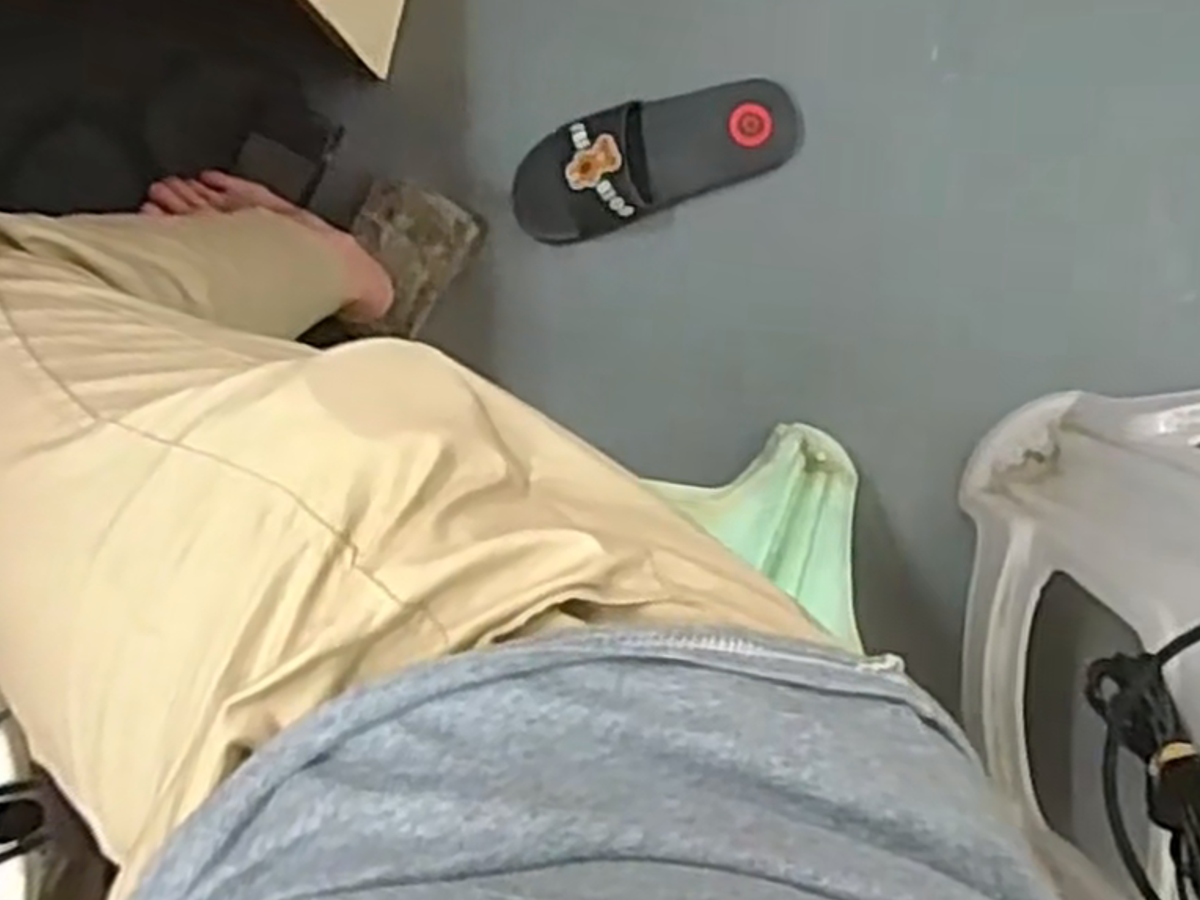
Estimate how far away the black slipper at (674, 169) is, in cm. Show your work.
Opposite edges: (511, 207), (794, 100)
Physical size across the view ≈ 23.6 cm
Apparent size = √((794 - 511)² + (207 - 100)²) = 303 px
Focal length ≈ 1210 px
Depth = focal length · physical size / apparent size = 1210 · 23.6 / 303 = 94.2 cm
